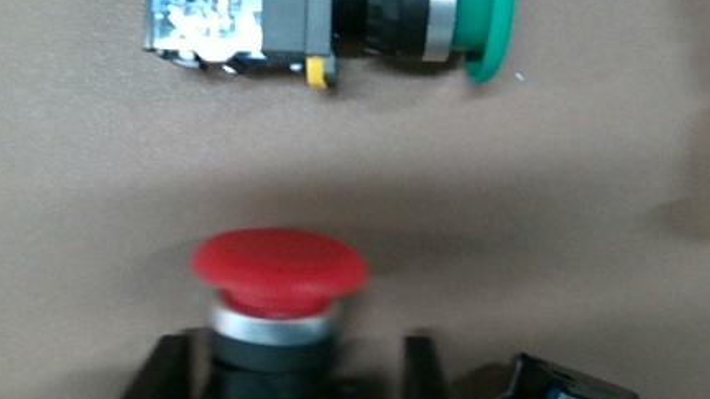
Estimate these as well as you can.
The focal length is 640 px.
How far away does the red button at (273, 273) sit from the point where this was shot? 13.8 cm
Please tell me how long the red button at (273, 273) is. 4.0 cm
